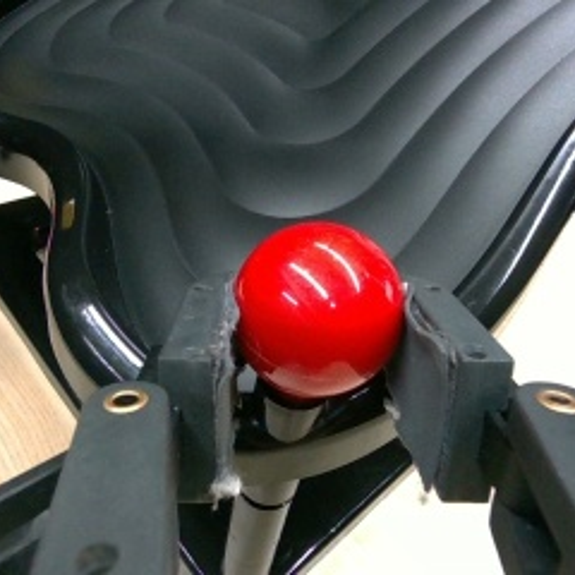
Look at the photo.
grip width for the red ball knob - 1.1 inches
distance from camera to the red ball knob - 3.3 inches
